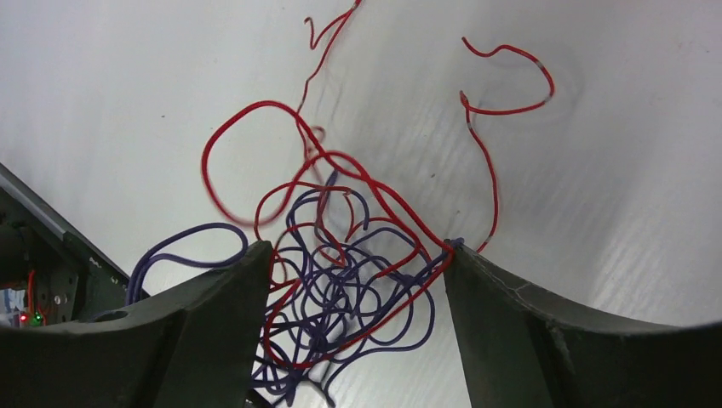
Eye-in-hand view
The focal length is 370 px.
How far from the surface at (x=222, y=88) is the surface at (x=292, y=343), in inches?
6.5 in

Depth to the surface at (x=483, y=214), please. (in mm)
163 mm

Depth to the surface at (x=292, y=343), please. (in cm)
21.8 cm

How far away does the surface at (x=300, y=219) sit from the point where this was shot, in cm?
21.2 cm

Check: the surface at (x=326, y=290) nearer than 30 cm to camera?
yep

